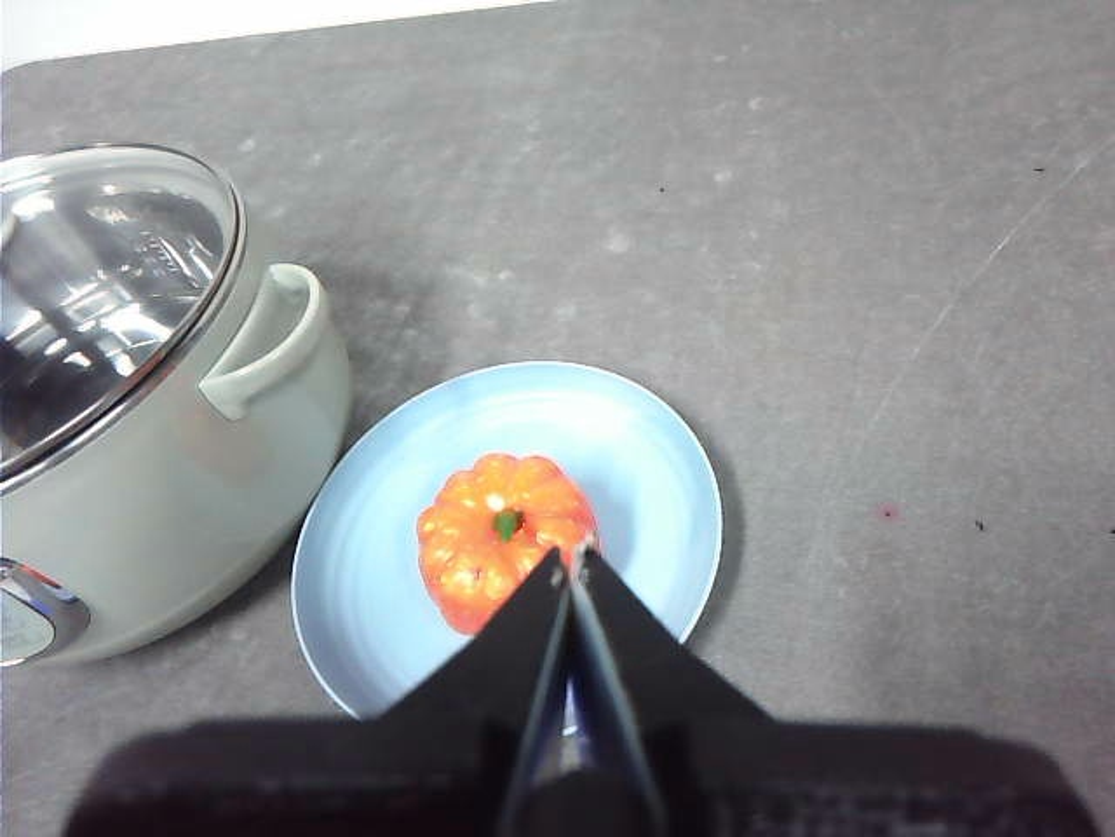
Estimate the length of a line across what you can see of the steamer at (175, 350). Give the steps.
Real size: about 23.5 cm
Edge pixels: (175, 150), (175, 630)
Size in pixels = 630 - 150 = 480 px
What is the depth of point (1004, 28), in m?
0.558
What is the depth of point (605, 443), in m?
0.400
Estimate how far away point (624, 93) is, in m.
0.605
